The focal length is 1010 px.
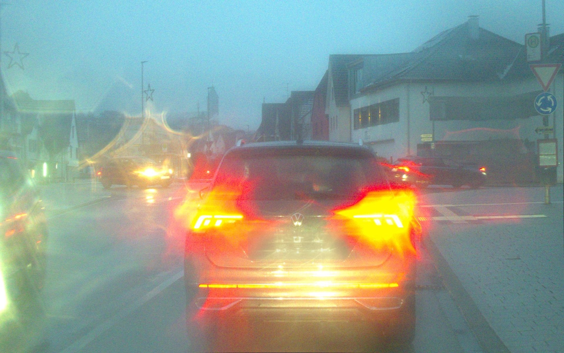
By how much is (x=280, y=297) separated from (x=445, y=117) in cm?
6683

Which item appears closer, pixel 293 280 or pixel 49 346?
pixel 293 280

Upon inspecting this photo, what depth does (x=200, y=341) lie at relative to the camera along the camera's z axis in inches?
284

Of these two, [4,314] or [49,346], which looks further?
[4,314]

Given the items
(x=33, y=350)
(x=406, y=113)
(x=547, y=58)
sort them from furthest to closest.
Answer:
1. (x=406, y=113)
2. (x=547, y=58)
3. (x=33, y=350)

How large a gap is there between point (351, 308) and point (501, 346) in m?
1.59

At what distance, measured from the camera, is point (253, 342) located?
23.7 feet

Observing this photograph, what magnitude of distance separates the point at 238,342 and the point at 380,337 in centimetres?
101

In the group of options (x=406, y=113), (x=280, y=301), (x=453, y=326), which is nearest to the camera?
(x=280, y=301)

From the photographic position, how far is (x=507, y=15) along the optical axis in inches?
1037

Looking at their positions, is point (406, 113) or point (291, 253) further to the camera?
point (406, 113)

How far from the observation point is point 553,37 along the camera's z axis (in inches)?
1039

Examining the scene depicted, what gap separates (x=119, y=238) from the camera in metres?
18.7

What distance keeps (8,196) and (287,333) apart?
141 inches

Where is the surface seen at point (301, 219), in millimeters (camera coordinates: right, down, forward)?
(152, 327, 7211)

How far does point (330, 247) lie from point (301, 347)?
743mm

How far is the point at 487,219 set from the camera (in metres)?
21.5

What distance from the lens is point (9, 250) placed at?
939 cm

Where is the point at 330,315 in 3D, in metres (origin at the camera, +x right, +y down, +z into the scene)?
(0.35, 1.00, 7.10)

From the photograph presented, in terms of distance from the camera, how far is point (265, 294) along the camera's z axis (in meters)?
7.10

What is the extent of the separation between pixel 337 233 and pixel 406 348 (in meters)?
1.13

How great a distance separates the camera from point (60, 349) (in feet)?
25.9

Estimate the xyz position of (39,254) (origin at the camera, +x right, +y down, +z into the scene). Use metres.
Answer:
(-2.63, 0.88, 10.99)
